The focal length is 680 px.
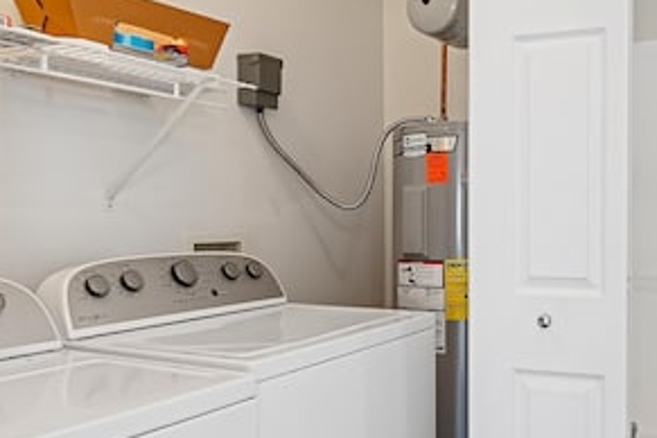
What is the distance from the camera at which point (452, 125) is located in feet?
7.09

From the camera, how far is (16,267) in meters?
1.68

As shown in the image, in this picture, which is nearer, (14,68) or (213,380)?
(213,380)

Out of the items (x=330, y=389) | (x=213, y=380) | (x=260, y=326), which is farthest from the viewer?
(x=260, y=326)

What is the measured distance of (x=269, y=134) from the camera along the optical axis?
2.32 meters

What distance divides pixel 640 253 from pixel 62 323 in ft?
5.44

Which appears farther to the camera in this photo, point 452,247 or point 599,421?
point 452,247

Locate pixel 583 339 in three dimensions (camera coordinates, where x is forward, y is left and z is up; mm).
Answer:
(1471, -580, -277)

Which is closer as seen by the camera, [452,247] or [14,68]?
[14,68]

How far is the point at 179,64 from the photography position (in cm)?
173

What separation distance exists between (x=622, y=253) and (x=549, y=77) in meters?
0.44

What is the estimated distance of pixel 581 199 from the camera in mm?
1472

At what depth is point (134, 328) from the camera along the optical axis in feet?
5.13

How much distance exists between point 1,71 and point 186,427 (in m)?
0.96

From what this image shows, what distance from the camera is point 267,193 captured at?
2.33 meters

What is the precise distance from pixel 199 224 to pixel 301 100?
63 centimetres

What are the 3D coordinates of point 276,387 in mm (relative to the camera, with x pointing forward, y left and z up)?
(1272, 81, -299)

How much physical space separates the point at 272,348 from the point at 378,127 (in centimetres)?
167

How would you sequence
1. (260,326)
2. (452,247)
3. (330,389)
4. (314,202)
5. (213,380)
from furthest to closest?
(314,202) > (452,247) > (260,326) > (330,389) > (213,380)

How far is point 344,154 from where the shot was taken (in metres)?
2.68

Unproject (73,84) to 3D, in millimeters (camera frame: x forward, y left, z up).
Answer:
(1792, 584, 323)

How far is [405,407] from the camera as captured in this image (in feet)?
5.35

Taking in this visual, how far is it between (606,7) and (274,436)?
3.68 feet
